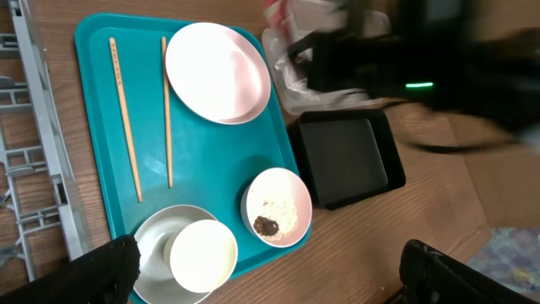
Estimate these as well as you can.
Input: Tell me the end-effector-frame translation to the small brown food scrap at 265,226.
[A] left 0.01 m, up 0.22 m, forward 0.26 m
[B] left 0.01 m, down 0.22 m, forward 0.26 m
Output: [B]
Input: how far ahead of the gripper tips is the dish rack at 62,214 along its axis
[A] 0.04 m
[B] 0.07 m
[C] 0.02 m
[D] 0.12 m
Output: [D]
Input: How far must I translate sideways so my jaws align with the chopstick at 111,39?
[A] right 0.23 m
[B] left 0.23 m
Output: [B]
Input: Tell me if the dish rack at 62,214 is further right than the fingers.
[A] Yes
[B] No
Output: [B]
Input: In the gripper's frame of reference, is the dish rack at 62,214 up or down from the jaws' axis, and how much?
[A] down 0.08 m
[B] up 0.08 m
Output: [A]
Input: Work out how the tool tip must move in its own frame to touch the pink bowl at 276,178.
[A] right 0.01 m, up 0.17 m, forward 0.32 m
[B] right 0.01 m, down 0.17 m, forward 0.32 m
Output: [B]
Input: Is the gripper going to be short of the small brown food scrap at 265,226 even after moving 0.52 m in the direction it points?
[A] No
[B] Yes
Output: [A]
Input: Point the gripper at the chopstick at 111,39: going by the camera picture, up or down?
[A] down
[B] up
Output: [B]
